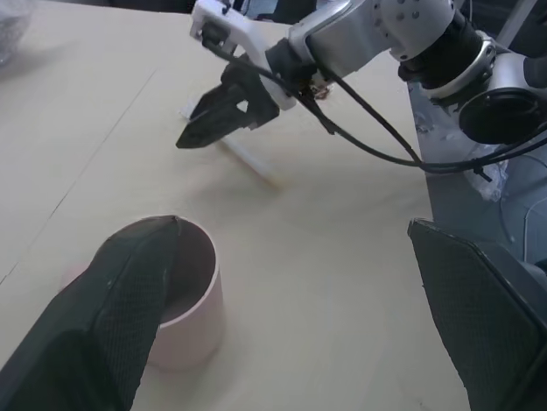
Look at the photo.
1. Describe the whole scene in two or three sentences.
A pale tabletop holds a pink cup, seen between two dark gripper fingers at the bottom corners of the view. Another robot arm with a dark gripper and loose black cables reaches in from the upper right, near a thin, light-coloured object lying on the table.
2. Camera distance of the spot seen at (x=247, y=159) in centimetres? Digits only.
40.3
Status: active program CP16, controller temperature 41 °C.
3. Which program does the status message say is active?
The active program is CP16.
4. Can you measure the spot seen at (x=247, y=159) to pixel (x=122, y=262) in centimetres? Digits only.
34.2
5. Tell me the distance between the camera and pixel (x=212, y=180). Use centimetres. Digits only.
38.2
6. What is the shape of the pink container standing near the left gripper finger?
Cylindrical, with a round opening
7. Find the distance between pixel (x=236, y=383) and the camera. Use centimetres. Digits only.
25.3
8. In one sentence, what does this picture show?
A robot gripper's view of a pink cup on a pale table, with a second robot arm reaching in from the upper right.
